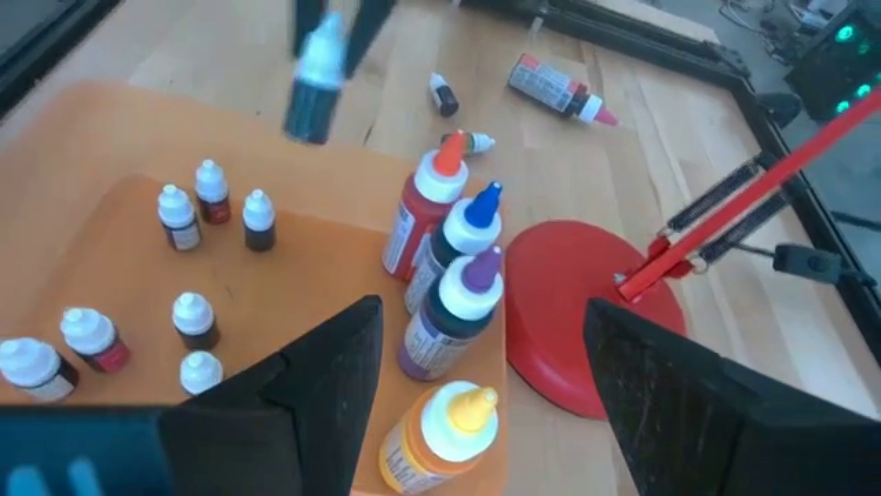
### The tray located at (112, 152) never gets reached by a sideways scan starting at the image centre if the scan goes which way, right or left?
right

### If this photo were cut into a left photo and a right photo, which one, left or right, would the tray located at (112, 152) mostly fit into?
left

